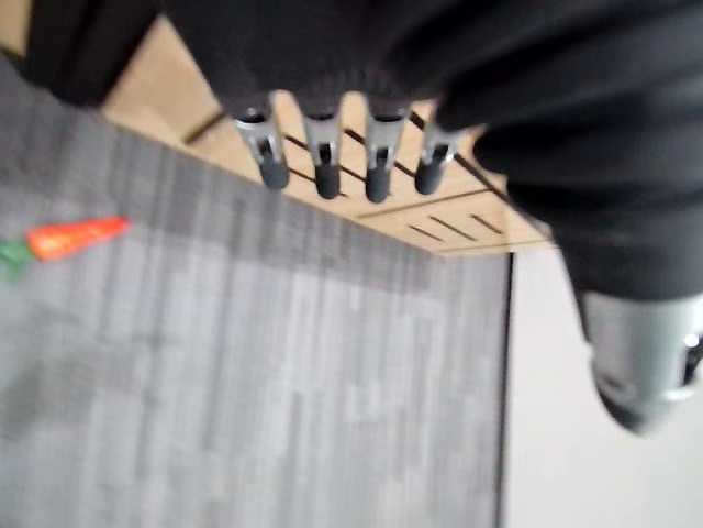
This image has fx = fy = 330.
[INFO] camera-to-spot at column 333, row 341 distance: 0.99 m
[INFO] sensor-to-spot at column 358, row 359 distance: 1.05 m
[INFO] the carrot at column 73, row 235 depth estimate: 0.57 m
[INFO] depth reading for the spot at column 323, row 399: 0.96 m
[INFO] lens-to-spot at column 380, row 458 distance: 1.09 m
[INFO] distance from the spot at column 380, row 458 to the carrot at column 73, row 235: 1.02 m
